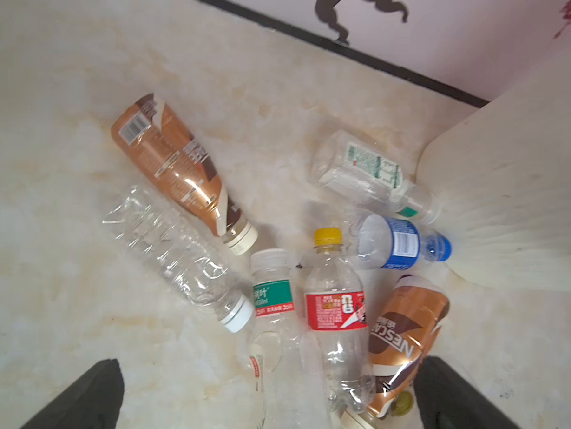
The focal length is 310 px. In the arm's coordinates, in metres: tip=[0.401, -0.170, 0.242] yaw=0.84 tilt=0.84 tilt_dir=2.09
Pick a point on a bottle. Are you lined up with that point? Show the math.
Bottle: at (148, 224)
Spot straight below the gripper: (186, 333)
Gap right in the picture ≈ -0.044 m
Gap up in the picture ≈ 0.097 m
Picture right, in the arm's axes = (cos(yaw), sin(yaw)) = (cos(0.84), sin(0.84)) = (0.667, 0.745)
Picture up, in the arm's axes = (-sin(yaw), cos(yaw)) = (-0.745, 0.667)
Move = gap right × picture right + gap up × picture up = -0.044 × (0.667, 0.745) + 0.097 × (-0.745, 0.667) = (-0.102, 0.032) m
Target = tip + move = (0.401, -0.170) + (-0.102, 0.032) = (0.299, -0.138) m
Distance to move = √((-0.102)² + 0.032²) = 0.107 m
Lined up (within 0.02 m)? 0.107 ≥ 0.02, so no
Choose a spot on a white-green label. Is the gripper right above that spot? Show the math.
White-green label: at (362, 158)
Spot straight below the gripper: (186, 333)
Gap right in the picture ≈ 0.172 m
Gap up in the picture ≈ 0.168 m
Picture right, in the arm's axes = (cos(yaw), sin(yaw)) = (cos(0.84), sin(0.84)) = (0.667, 0.745)
Picture up, in the arm's axes = (-sin(yaw), cos(yaw)) = (-0.745, 0.667)
Move = gap right × picture right + gap up × picture up = 0.172 × (0.667, 0.745) + 0.168 × (-0.745, 0.667) = (-0.010, 0.240) m
Target = tip + move = (0.401, -0.170) + (-0.010, 0.240) = (0.391, 0.070) m
Distance to move = √((-0.010)² + 0.240²) = 0.240 m
Lined up (within 0.02 m)? 0.240 ≥ 0.02, so no
